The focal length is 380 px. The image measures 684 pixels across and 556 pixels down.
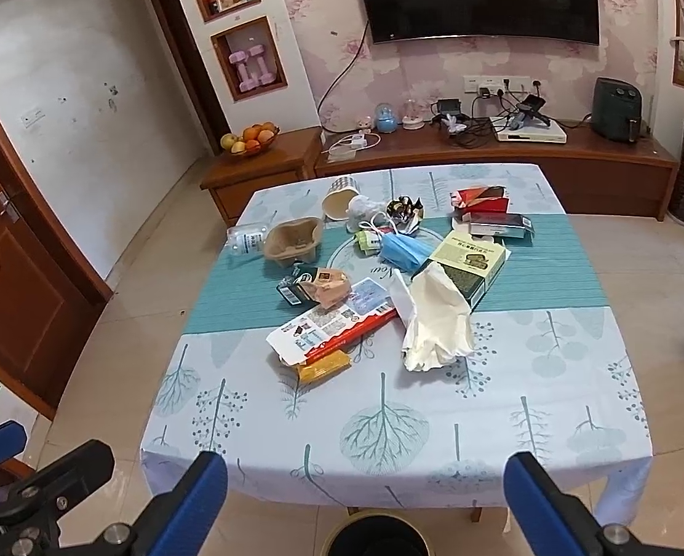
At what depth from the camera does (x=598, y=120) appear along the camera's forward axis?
1.422 metres

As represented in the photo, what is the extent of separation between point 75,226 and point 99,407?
1.171 meters

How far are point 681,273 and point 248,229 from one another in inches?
68.63

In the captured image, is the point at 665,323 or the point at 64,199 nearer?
the point at 665,323

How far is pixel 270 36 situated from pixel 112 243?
1638mm

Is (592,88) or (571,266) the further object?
(592,88)

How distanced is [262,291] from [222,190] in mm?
1151

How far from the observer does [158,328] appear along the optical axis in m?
1.691

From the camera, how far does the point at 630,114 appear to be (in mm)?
1259

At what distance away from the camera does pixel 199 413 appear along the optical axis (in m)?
0.462

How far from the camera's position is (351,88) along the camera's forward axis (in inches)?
67.65

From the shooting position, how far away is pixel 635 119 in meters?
1.262

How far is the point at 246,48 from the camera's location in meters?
1.558

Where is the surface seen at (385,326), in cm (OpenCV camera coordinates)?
(5.8, 6.5, 49.4)

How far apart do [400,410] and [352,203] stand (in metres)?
0.380

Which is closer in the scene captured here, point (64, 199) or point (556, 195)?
point (556, 195)

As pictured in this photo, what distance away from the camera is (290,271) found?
0.632 m

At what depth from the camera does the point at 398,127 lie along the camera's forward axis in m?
1.785

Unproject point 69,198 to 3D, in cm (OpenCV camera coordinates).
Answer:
(-167.0, -58.1, 185.0)

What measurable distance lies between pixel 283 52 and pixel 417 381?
1664 mm

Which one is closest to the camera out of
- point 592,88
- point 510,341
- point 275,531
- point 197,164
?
point 510,341

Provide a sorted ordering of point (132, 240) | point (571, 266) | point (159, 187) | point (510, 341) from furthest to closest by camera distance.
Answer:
point (159, 187)
point (132, 240)
point (571, 266)
point (510, 341)

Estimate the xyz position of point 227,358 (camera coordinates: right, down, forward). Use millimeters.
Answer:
(-168, 112, 523)
